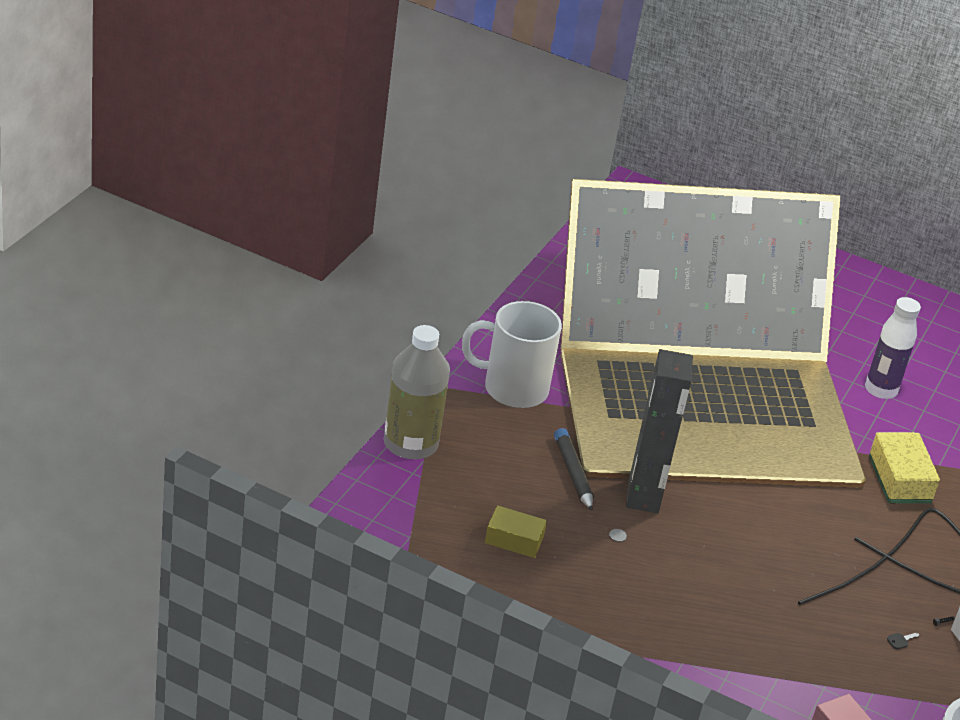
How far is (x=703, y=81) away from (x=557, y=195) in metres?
1.209

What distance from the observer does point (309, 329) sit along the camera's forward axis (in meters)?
3.569

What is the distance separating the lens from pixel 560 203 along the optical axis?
3.983 m

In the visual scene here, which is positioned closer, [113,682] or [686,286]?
[686,286]

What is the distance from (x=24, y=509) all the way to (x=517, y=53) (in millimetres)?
1765

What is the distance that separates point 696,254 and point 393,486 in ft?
1.724

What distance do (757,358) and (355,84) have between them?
1145 millimetres

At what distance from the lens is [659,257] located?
8.437ft

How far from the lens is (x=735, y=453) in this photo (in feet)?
8.034

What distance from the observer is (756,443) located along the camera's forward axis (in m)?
2.469

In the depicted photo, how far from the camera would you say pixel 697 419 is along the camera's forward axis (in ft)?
8.171

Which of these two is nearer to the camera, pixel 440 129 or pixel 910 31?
pixel 910 31

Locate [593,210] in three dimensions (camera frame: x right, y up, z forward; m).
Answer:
(0.144, 0.189, 2.553)

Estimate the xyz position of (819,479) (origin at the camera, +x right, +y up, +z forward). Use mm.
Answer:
(409, -144, 2431)

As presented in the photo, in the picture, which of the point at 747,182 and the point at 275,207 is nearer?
the point at 747,182

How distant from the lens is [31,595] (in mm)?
2990

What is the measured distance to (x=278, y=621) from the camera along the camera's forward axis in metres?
1.969
